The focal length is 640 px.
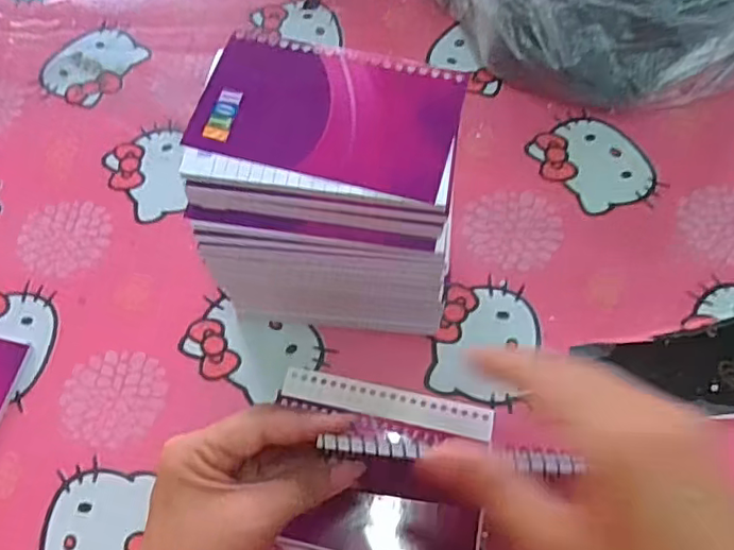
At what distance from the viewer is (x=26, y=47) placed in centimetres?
52.6

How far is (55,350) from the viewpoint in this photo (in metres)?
0.41

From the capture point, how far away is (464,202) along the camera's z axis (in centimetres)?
45.9

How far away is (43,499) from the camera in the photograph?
36.8 centimetres

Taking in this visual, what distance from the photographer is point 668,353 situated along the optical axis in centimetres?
41.2

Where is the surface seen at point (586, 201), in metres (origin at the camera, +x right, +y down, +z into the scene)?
(0.154, -0.052, 0.460)

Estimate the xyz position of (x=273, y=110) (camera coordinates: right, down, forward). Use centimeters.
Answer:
(-4.8, -8.4, 32.3)

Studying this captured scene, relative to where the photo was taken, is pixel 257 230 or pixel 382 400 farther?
pixel 382 400

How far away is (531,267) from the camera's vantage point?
0.44 meters

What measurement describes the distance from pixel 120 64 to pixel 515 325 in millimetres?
379

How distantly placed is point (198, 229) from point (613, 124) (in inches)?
12.92

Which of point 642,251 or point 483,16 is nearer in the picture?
point 642,251

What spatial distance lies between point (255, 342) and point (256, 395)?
1.41 inches

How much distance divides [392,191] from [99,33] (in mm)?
373

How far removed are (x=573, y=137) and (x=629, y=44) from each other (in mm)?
71

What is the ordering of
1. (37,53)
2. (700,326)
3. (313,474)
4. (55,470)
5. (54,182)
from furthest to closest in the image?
(37,53), (54,182), (700,326), (55,470), (313,474)

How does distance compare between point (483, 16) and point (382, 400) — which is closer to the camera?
point (382, 400)

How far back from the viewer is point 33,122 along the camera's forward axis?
1.624ft

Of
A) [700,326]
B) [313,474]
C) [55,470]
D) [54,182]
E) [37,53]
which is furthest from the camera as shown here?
[37,53]

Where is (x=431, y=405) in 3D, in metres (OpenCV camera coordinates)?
(0.039, 0.080, 0.394)

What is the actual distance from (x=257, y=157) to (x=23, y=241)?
236 mm

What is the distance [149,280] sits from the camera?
434 millimetres

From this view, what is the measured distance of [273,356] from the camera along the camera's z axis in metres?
0.41
